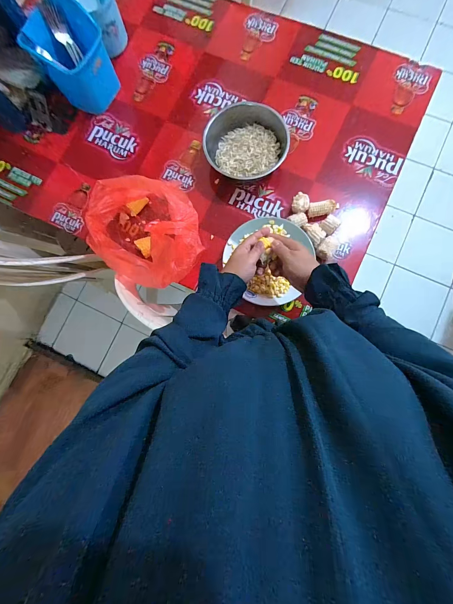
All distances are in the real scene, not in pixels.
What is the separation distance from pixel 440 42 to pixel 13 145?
2239 millimetres

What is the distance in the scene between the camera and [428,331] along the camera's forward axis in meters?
1.269

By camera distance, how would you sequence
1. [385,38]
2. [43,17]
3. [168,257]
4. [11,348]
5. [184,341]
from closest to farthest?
[184,341]
[168,257]
[43,17]
[11,348]
[385,38]

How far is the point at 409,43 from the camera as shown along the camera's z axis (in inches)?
57.89

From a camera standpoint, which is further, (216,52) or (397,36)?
(397,36)

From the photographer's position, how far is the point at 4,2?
1.783 ft

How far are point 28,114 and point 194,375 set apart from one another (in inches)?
33.14

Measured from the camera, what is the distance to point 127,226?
2.176ft

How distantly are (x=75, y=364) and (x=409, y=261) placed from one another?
6.081 ft

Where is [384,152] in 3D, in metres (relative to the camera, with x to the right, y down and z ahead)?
(0.399, -0.379, 0.643)

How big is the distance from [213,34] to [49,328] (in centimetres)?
144.4

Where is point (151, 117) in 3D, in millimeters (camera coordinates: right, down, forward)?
(-206, -503, 693)

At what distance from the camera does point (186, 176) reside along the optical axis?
0.667 metres

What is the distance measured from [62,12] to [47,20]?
39 mm

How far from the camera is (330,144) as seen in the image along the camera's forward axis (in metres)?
0.648

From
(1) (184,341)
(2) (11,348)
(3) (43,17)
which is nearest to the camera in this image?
(1) (184,341)

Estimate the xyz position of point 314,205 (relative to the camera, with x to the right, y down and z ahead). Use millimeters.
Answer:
(210, -232, 609)

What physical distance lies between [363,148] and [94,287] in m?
1.330

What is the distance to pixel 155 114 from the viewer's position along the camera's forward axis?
69.2 cm

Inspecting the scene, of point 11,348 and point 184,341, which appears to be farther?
point 11,348

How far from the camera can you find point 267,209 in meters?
0.644

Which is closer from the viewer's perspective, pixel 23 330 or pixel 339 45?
pixel 339 45

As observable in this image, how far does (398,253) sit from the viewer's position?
52.67 inches
